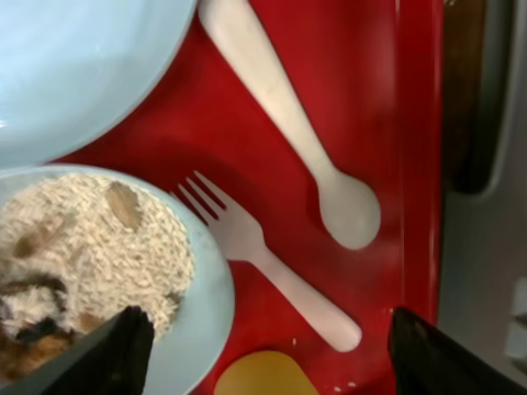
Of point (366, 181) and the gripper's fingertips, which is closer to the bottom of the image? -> the gripper's fingertips
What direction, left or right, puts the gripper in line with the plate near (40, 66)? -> left
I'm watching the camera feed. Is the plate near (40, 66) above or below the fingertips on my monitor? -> above
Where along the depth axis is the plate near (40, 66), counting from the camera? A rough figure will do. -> 14 cm
